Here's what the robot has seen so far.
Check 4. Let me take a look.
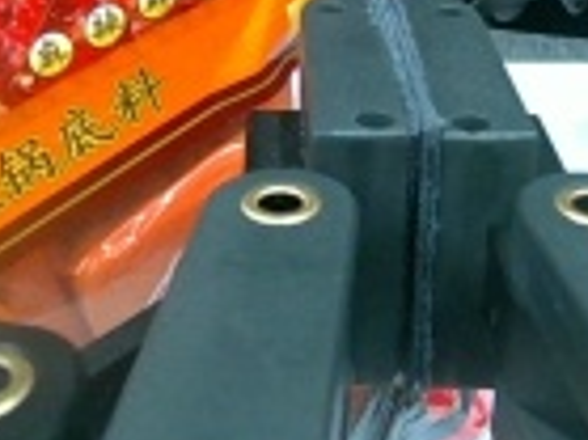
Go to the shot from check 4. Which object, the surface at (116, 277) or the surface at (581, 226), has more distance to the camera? The surface at (116, 277), it's more distant.
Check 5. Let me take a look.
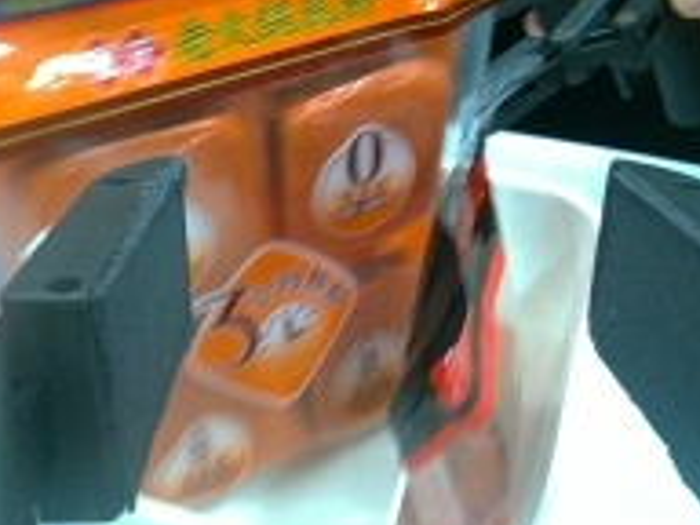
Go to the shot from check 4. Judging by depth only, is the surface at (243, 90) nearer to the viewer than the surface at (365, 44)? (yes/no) no
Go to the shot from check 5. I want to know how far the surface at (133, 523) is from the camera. Looks like 24.2 cm.
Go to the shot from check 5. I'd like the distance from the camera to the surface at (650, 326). It's roughly 9.6 cm from the lens.
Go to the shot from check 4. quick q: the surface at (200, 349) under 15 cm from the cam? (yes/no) yes
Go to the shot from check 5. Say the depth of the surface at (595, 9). That's 29.4 cm.
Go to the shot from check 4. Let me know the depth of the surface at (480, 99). Depth: 9.5 cm.
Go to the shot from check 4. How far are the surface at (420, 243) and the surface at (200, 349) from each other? approx 3.5 cm
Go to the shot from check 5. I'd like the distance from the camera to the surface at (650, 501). It's roughly 29.7 cm from the lens.
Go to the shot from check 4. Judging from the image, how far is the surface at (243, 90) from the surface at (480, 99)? About 10.8 cm apart.
